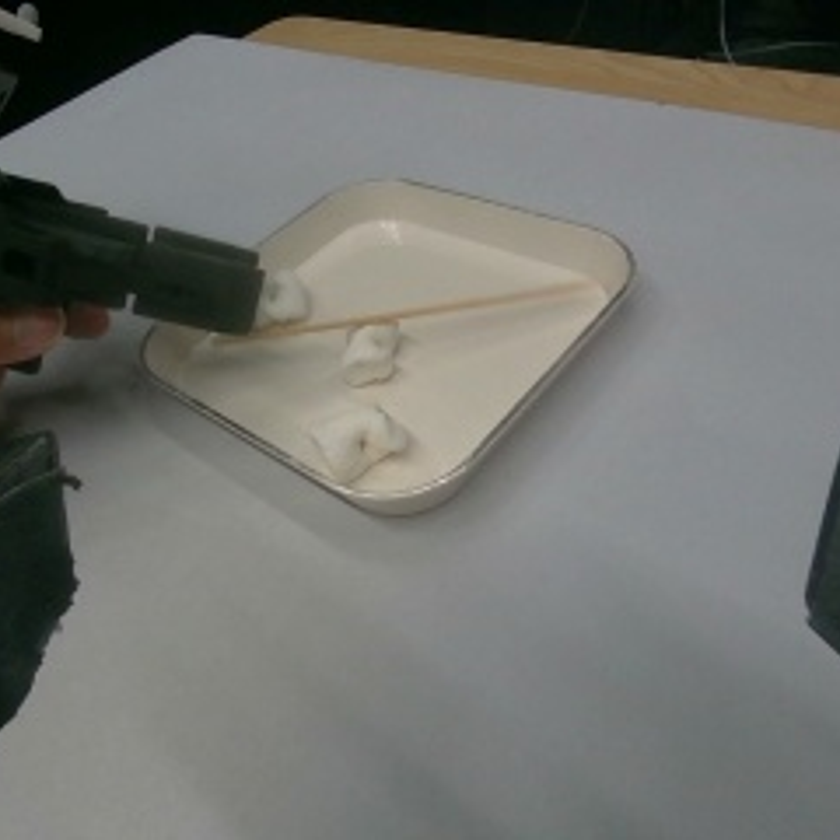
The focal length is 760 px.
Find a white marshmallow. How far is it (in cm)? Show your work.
Pixel: (358, 439)
Endpoints: (322, 459), (393, 421)
Apparent size = √((393 - 322)² + (459 - 421)²) = 81 px
True size ≈ 2.6 cm
Depth = focal length · true size / apparent size = 760 · 2.6 / 81 = 24.4 cm
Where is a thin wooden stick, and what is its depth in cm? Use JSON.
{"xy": [526, 295], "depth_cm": 29.6}
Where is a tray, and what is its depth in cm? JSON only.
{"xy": [400, 243], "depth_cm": 34.2}
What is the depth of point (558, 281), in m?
0.30
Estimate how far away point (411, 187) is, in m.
0.34
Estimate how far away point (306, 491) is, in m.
0.25
